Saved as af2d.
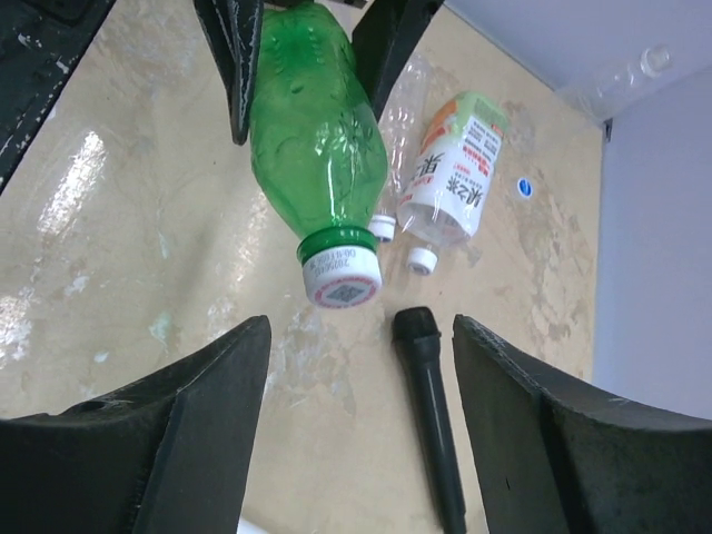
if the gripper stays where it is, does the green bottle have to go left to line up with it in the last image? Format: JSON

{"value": false}

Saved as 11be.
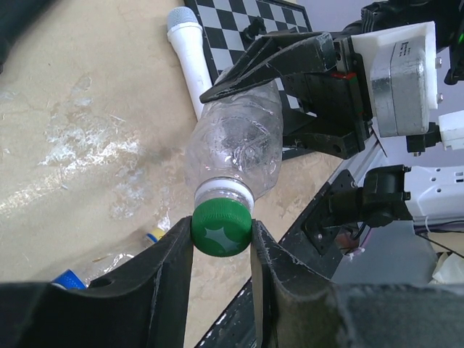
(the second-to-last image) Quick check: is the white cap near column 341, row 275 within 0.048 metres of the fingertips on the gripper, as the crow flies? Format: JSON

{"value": true}

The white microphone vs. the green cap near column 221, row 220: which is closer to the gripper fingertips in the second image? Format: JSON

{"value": "green cap"}

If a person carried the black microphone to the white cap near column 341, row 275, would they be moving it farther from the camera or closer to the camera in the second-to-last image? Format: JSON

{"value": "closer"}

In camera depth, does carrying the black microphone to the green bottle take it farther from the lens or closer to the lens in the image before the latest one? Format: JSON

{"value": "closer"}

